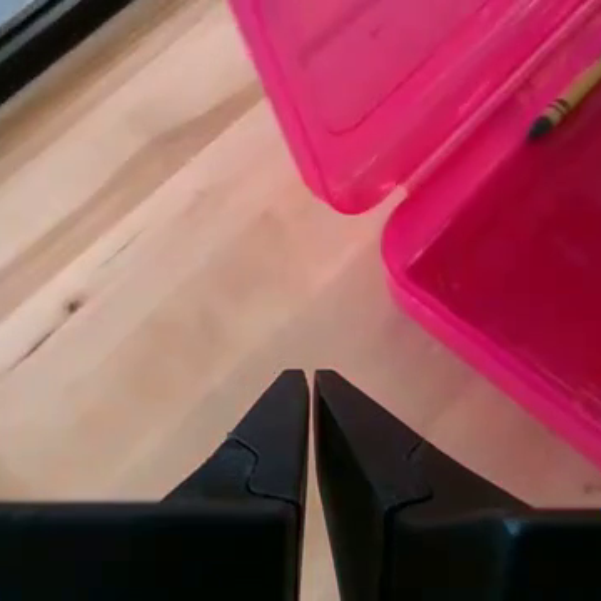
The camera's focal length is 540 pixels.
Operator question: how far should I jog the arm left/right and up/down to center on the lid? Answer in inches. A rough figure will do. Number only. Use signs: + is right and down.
[1, -3]
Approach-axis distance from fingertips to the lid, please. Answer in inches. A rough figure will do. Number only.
5
